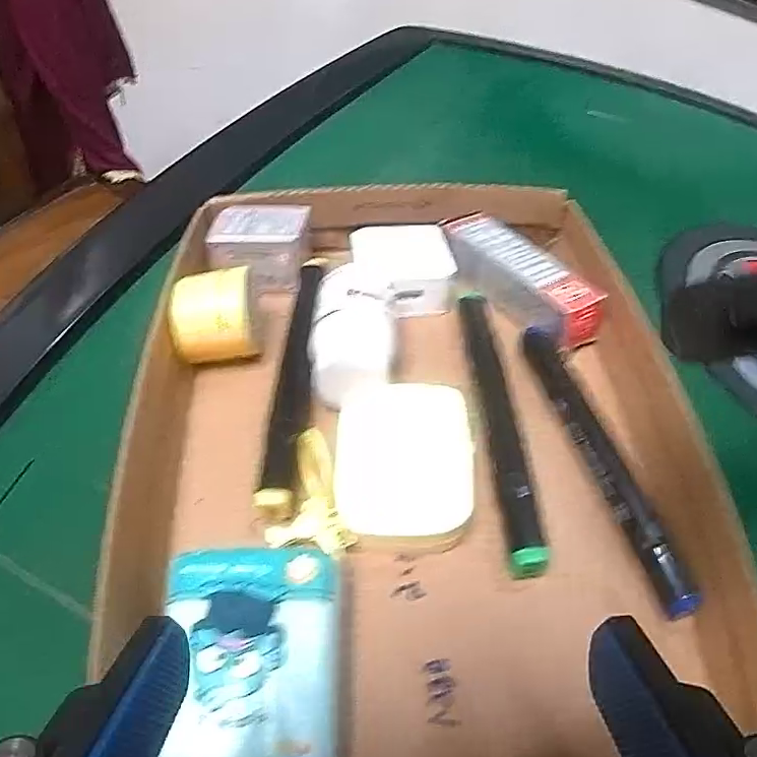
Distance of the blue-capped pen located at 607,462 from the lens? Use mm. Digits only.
238
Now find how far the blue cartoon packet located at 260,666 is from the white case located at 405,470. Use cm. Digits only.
8.4
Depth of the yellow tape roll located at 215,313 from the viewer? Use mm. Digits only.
251
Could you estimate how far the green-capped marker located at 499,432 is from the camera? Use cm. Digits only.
24.4
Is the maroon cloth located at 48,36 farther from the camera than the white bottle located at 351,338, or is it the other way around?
maroon cloth
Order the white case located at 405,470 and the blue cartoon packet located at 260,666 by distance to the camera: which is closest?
blue cartoon packet
